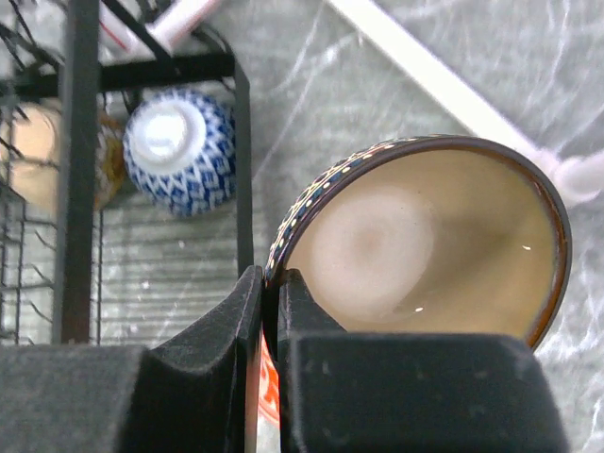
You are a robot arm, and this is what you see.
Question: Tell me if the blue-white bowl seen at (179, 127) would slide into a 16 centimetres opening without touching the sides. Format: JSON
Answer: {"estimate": true}

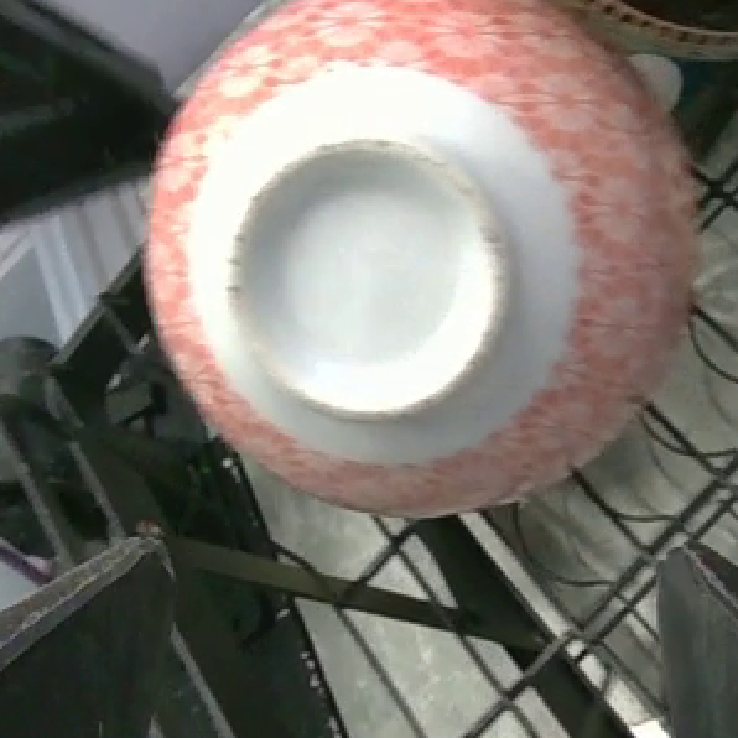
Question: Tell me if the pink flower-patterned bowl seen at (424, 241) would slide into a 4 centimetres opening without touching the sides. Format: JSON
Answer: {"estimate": false}

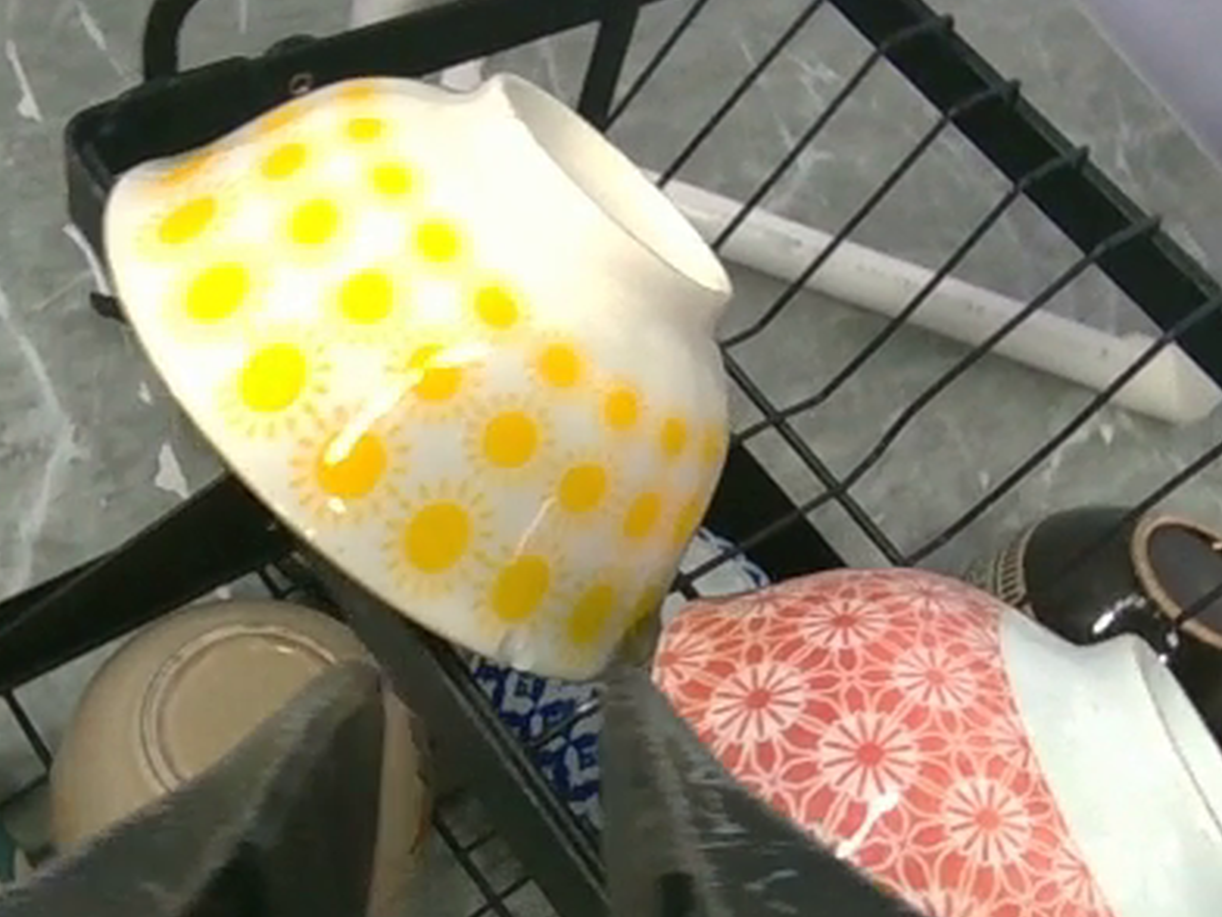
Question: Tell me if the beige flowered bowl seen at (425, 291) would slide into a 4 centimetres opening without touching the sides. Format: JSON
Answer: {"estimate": false}

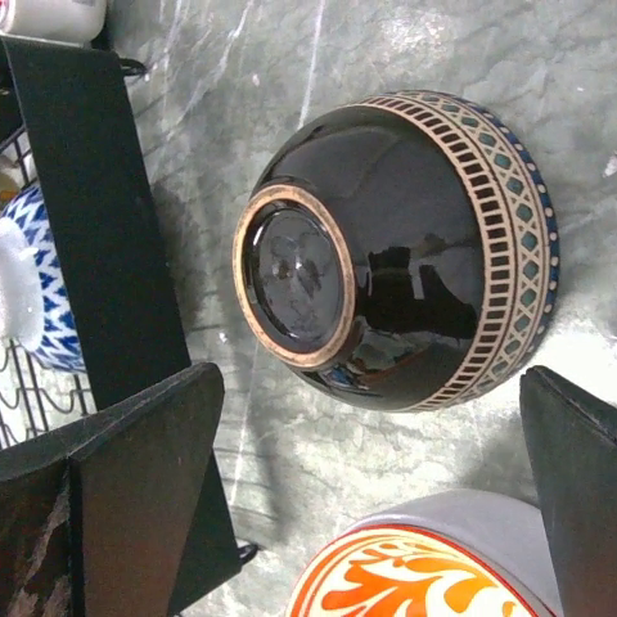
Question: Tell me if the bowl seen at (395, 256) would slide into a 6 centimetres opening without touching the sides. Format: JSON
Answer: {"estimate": false}

